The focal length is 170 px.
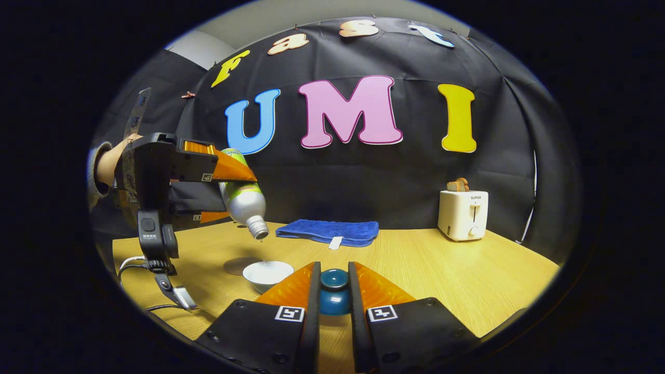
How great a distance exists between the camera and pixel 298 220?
0.686 meters

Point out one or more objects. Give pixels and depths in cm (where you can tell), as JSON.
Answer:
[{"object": "round coaster", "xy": [240, 265], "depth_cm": 28.4}, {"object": "bench", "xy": [441, 275], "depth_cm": 22.0}, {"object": "water bottle", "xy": [243, 200]}, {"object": "blue teacup lid", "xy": [334, 297], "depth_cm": 9.7}]

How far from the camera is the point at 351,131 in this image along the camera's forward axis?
1.777 ft

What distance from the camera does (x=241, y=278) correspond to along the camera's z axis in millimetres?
240

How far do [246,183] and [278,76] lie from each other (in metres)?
0.728

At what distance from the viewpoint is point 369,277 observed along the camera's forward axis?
0.362ft

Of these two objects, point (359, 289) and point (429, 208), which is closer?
point (359, 289)

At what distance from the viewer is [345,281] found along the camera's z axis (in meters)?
0.110

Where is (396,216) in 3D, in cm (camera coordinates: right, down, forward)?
(22.8, 10.5, 56.7)

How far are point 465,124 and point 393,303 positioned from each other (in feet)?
1.975

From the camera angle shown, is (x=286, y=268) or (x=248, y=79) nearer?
(x=286, y=268)

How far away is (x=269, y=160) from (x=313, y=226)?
0.366 metres

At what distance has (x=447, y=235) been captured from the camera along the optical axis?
1.288 ft

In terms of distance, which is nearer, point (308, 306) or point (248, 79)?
point (308, 306)

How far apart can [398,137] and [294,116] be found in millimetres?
412

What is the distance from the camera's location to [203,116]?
2.514 feet

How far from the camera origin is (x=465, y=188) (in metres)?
0.380

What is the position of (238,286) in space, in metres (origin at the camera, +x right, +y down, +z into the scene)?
(-0.166, 0.188, 0.209)
